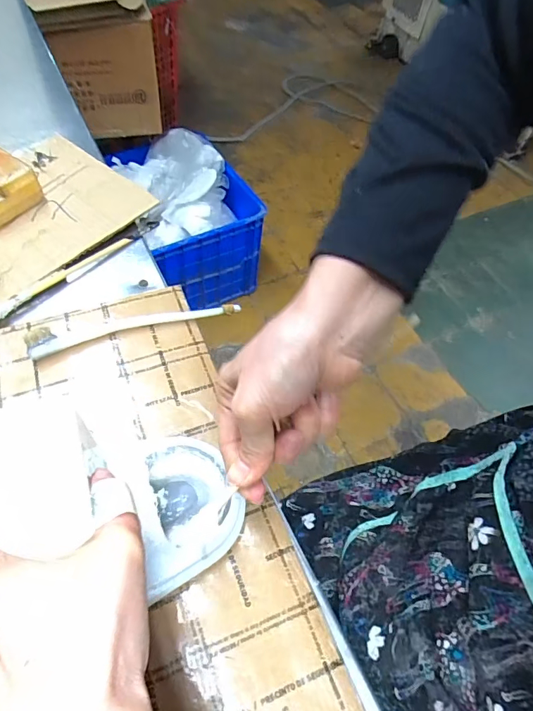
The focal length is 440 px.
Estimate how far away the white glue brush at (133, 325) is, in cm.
35.8
